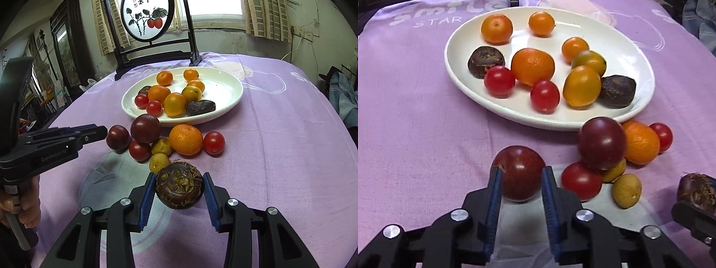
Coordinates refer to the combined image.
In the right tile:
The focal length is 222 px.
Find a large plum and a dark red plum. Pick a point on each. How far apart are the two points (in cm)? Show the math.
Large plum: at (602, 143), depth ~ 14.0 cm
Dark red plum: at (519, 170), depth ~ 14.5 cm
Difference in the image plane ~ 5.8 cm
Depth difference = 14.5 - 14.0 = 0.5 cm
Straight-line distance = sqrt(difference in the image plane**2 + depth difference**2) = sqrt(5.8**2 + 0.5**2) = 5.8 cm
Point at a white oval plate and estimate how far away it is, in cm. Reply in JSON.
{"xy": [629, 51], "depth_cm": 27.9}
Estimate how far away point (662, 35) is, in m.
0.364
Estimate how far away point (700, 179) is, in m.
0.119
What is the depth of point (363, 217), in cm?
13.9
